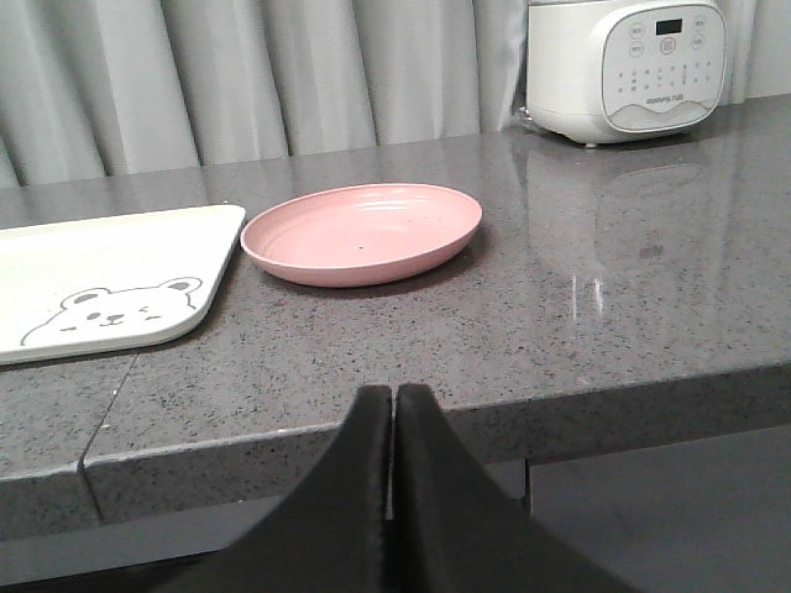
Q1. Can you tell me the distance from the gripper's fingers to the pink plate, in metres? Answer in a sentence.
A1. The pink plate lies roughly 0.421 meters from the fingertips.

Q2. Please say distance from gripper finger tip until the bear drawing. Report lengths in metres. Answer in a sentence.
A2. The gap from the gripper tips to the bear drawing is around 0.391 meters.

